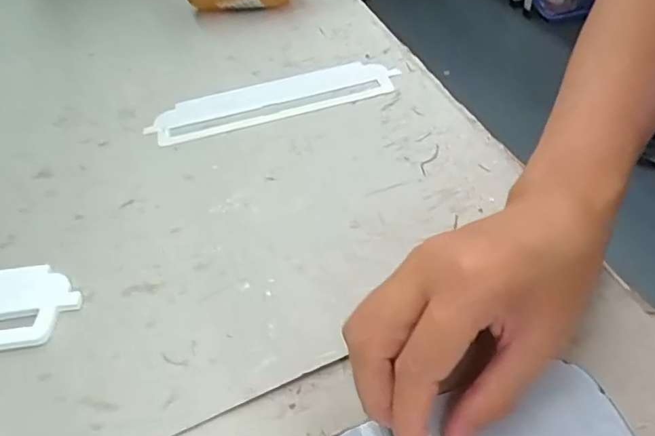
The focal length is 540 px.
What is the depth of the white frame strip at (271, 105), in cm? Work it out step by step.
Opposite edges: (143, 132), (400, 71)
Physical size: about 20.5 cm
Size in pixels = sqrt((400 - 143)^2 + (132 - 71)^2) = 264 px
Depth = focal length * physical size / size in pixels = 540 * 20.5 / 264 = 41.9 cm
